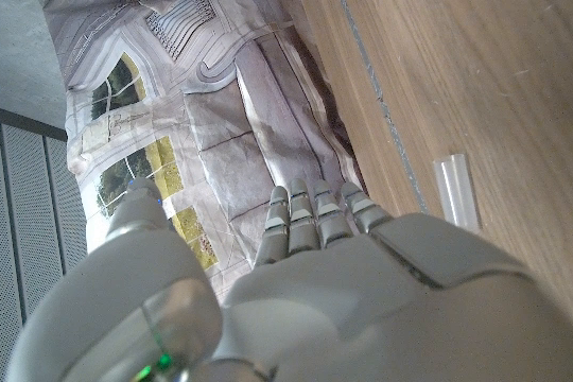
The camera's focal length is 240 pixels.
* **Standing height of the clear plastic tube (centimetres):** 1.7
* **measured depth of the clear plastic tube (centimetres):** 19.9
